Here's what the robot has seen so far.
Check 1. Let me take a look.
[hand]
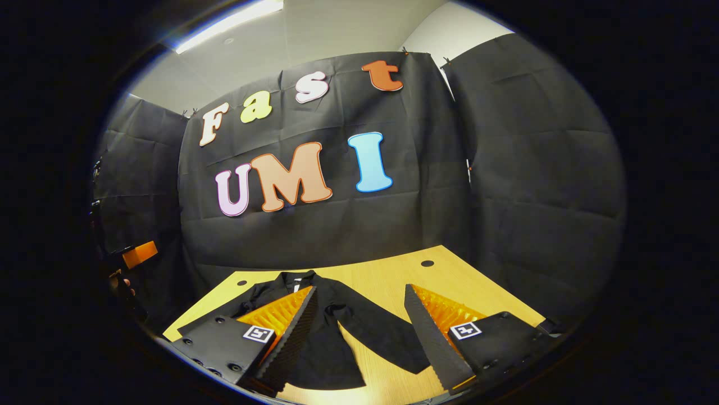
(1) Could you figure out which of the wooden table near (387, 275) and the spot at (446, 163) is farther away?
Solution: the spot at (446, 163)
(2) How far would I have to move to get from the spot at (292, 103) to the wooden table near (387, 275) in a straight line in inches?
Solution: 41.1 inches
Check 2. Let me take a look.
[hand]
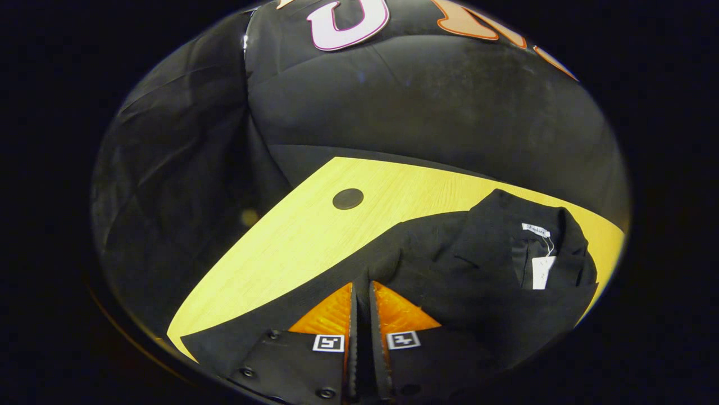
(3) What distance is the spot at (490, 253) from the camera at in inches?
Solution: 6.4 inches
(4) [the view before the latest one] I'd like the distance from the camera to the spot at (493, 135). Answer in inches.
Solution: 23.3 inches
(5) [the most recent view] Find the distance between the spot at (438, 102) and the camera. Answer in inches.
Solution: 10.1 inches
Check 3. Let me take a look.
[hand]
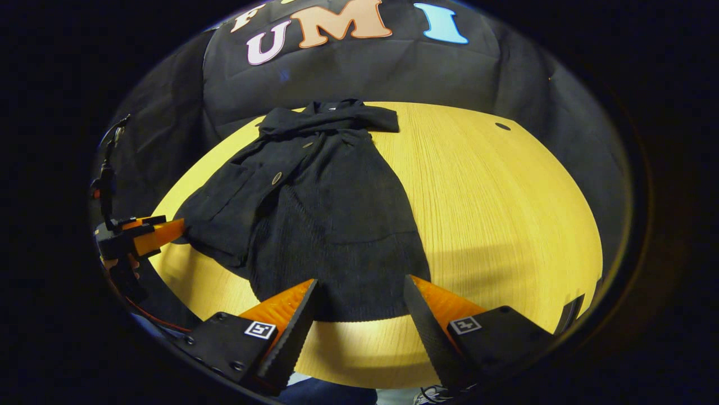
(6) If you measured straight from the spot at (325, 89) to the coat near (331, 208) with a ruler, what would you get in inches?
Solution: 27.3 inches
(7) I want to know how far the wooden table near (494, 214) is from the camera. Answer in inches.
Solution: 6.9 inches
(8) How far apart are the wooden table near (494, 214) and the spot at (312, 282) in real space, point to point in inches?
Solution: 8.3 inches
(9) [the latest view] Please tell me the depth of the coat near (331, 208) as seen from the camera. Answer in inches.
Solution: 7.8 inches
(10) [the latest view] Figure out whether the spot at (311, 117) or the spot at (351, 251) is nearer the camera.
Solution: the spot at (351, 251)
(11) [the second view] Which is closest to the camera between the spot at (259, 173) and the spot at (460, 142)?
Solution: the spot at (460, 142)
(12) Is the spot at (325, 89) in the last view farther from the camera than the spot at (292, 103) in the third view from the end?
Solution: no
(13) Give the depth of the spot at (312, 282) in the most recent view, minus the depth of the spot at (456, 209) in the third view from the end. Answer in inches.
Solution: -25.8 inches
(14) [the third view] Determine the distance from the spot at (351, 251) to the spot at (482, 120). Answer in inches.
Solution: 23.5 inches
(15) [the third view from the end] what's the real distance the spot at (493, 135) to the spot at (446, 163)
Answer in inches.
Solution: 12.1 inches
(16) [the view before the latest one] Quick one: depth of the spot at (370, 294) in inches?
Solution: 4.9 inches
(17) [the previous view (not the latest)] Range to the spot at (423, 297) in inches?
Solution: 5.9 inches
